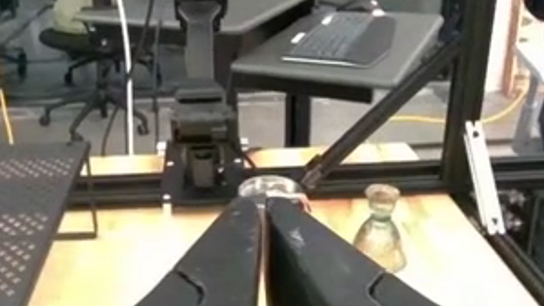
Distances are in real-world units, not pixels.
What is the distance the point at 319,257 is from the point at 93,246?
71.1 centimetres

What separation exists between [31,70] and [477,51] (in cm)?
327.7

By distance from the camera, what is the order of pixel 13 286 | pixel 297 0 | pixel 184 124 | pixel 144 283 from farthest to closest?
1. pixel 297 0
2. pixel 184 124
3. pixel 144 283
4. pixel 13 286

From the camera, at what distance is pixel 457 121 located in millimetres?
838

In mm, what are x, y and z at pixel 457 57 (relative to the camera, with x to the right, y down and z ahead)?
(239, -126, 797)

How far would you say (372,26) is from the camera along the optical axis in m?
1.476

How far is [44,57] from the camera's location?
351.1cm

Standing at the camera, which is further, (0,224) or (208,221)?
(208,221)

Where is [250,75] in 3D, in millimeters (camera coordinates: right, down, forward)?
(-49, -161, 1223)

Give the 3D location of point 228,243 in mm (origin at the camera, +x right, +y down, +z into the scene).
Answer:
(-7, 13, 85)

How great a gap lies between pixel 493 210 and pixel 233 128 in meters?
0.355

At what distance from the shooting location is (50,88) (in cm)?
358.6

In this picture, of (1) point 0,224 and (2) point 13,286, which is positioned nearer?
(2) point 13,286

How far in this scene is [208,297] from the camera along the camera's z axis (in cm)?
6.8

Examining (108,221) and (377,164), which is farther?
(377,164)

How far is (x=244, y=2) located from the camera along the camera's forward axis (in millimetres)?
1401

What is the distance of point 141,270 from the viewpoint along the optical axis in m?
0.702

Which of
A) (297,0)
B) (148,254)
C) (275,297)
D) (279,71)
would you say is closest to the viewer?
(275,297)

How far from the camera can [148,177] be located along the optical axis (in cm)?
88.7

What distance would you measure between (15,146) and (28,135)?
8.663ft

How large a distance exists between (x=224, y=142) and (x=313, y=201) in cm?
15.5

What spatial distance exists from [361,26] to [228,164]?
0.750 meters

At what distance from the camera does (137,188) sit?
86.8cm
